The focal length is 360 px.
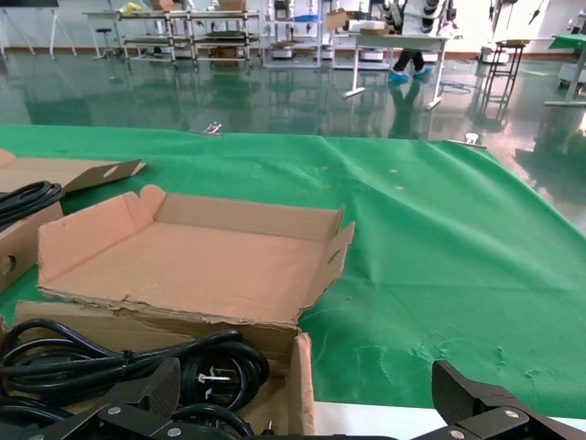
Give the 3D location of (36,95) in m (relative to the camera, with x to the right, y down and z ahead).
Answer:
(-2.844, -1.387, 3.897)

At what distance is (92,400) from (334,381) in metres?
0.179

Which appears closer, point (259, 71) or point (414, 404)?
point (414, 404)

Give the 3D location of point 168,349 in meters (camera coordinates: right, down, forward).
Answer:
(-0.089, 0.091, 0.253)

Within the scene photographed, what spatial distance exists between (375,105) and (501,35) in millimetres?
2199

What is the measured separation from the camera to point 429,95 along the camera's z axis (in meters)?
3.771

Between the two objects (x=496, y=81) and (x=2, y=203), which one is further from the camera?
(x=496, y=81)

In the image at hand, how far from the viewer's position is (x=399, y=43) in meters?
3.053

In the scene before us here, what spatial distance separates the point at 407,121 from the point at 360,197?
9.537ft

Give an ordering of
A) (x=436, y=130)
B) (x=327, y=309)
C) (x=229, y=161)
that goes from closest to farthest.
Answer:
(x=327, y=309), (x=229, y=161), (x=436, y=130)

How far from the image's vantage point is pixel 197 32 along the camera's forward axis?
5149 millimetres

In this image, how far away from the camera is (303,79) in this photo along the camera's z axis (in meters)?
4.370

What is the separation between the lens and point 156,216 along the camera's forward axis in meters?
0.464

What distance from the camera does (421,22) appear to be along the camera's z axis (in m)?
3.223

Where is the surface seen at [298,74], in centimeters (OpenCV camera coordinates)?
(4.0, -186.8, 454.1)

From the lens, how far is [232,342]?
0.253 metres

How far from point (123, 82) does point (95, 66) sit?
1073 millimetres

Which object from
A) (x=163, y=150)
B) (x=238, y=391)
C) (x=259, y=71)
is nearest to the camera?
(x=238, y=391)

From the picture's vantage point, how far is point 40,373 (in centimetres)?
24.9

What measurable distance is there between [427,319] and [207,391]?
19.8 cm

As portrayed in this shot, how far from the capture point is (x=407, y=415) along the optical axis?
0.250 metres

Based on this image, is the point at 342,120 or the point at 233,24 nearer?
the point at 342,120

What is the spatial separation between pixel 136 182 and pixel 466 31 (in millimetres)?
5237
